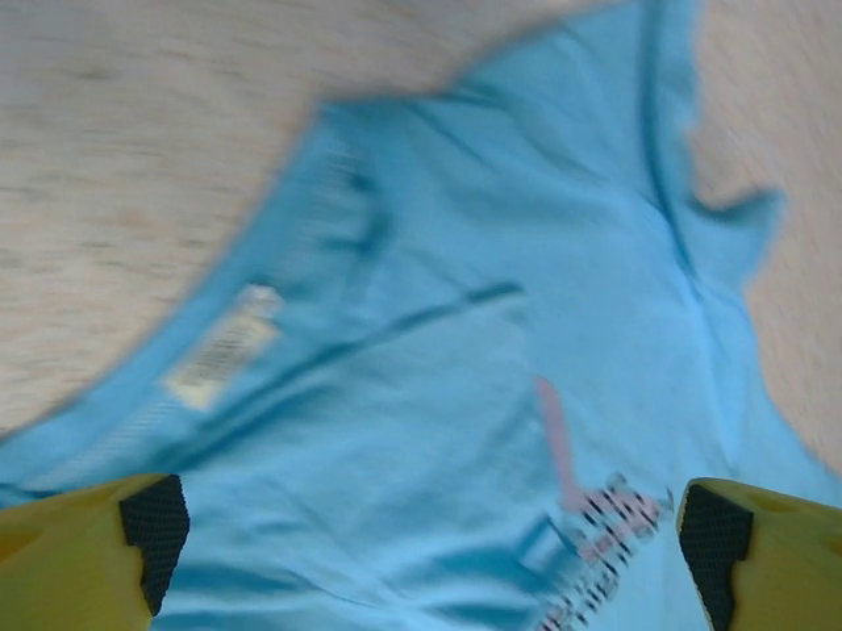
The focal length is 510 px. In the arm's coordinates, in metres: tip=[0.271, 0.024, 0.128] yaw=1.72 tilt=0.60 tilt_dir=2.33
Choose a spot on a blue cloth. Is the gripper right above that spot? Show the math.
Blue cloth: pixel (487, 235)
Spot straight below the gripper: (278, 365)
Gap right in the image ≈ 0.096 m
Gap up in the image ≈ 0.049 m
Image right, in the arm's axes = (cos(yaw), sin(yaw)) = (cos(1.72), sin(1.72)) = (-0.149, 0.989)
Image up, in the arm's axes = (-sin(yaw), cos(yaw)) = (-0.989, -0.149)
Move = gap right × image right + gap up × image up = 0.096 × (-0.149, 0.989) + 0.049 × (-0.989, -0.149) = (-0.063, 0.088) m
New position = tip + move = (0.271, 0.024) + (-0.063, 0.088) = (0.208, 0.112) m
Length of the move = √((-0.063)² + 0.088²) = 0.108 m
Lined up (within 0.02 m)? 0.108 ≥ 0.02, so no
